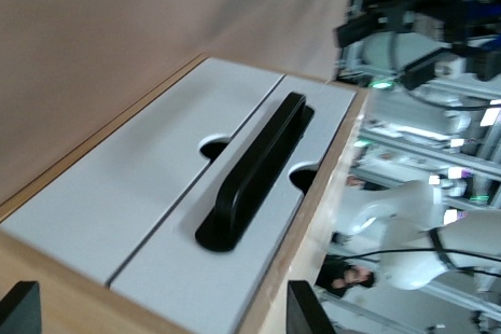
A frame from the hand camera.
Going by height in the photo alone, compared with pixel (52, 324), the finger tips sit higher.
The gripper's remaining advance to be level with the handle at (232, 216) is 114 mm.
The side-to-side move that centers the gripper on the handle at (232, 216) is 38 mm right.
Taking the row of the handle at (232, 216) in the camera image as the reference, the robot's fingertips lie below it.
